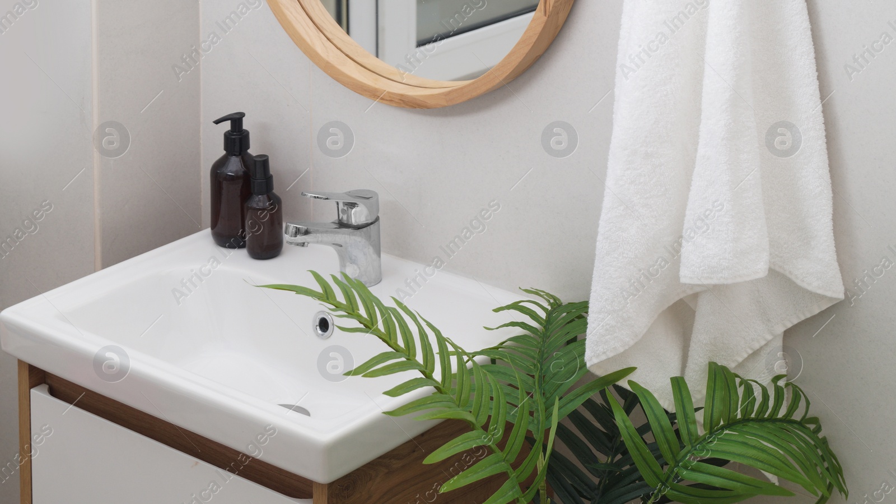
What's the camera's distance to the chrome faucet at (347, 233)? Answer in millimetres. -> 1695 mm
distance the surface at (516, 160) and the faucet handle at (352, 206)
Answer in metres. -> 0.234 m
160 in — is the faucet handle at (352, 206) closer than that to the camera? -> yes
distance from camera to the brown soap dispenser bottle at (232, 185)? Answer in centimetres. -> 179.6 cm
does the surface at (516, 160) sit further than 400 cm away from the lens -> no
